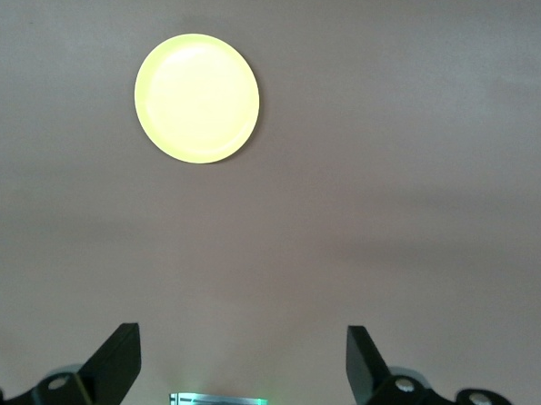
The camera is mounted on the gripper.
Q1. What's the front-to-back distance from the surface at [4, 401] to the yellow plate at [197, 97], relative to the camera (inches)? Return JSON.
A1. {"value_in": 16.9}

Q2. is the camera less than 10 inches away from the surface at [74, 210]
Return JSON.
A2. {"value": false}

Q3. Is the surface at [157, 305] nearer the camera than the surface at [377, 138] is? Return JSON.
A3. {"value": false}

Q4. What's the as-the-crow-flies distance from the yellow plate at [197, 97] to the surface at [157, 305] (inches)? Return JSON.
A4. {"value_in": 14.6}

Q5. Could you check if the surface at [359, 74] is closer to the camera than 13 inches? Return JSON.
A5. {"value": false}

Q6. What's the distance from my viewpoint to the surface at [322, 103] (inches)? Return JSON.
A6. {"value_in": 21.1}

